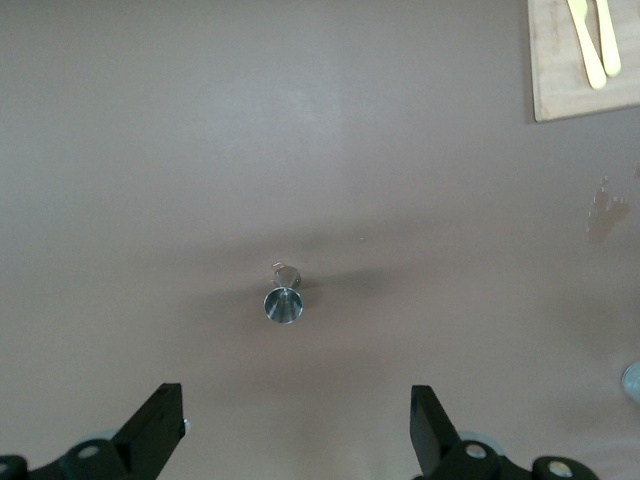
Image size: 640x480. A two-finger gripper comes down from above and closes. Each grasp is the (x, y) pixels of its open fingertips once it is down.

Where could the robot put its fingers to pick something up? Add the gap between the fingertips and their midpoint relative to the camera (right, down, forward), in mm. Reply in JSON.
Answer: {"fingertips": [[258, 296], [309, 300]], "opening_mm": 67, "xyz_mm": [-52, 71, 512]}

